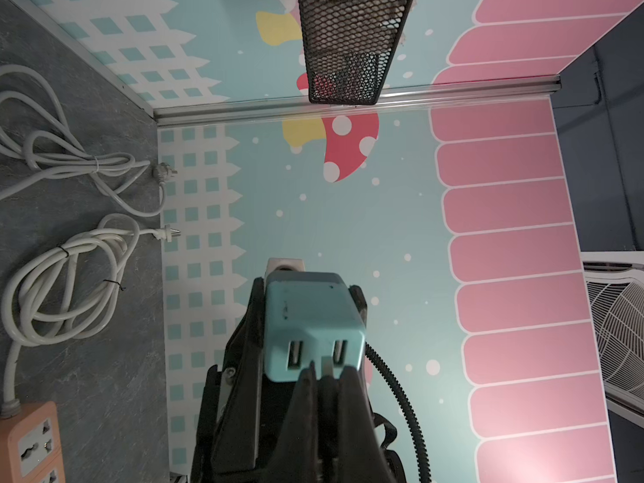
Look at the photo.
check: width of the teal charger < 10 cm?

yes

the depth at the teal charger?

Around 11.7 cm.

